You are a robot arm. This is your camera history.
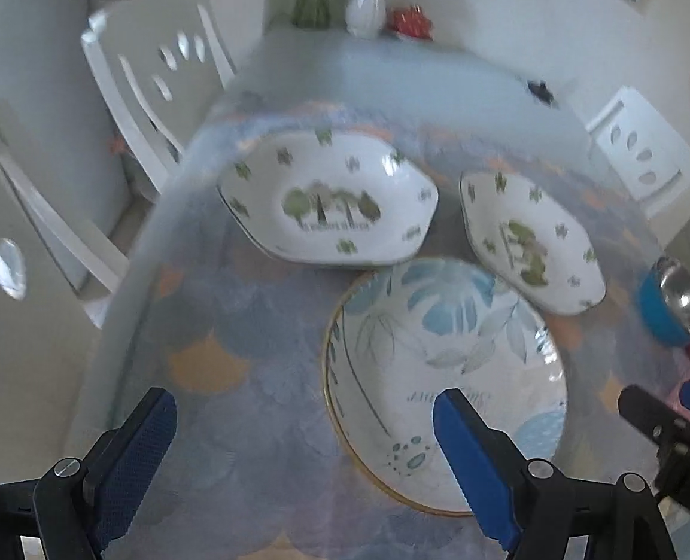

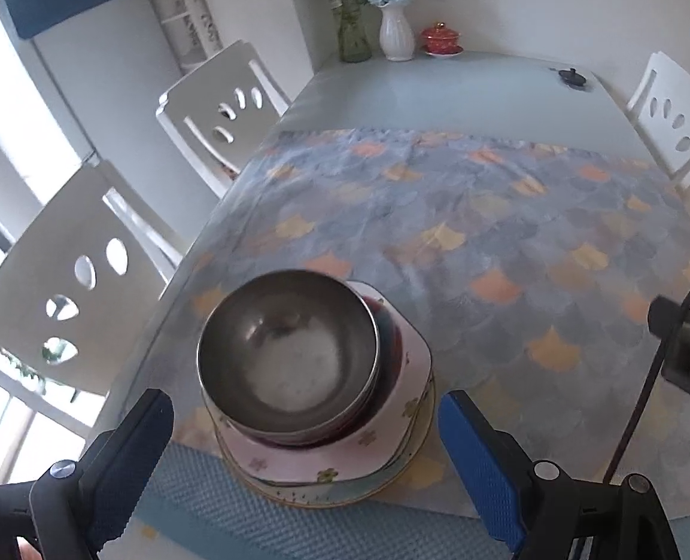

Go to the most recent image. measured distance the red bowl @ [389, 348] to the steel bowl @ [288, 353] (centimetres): 8
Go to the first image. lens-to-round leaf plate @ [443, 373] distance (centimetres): 26
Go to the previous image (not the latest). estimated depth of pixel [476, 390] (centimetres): 25
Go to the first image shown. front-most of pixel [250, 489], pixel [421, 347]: pixel [250, 489]
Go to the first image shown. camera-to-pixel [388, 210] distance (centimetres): 34
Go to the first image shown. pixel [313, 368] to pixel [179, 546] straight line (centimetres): 15
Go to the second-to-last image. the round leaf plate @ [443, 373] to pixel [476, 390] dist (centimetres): 3
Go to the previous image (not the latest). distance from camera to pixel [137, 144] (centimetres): 36
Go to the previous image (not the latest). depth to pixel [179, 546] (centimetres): 16
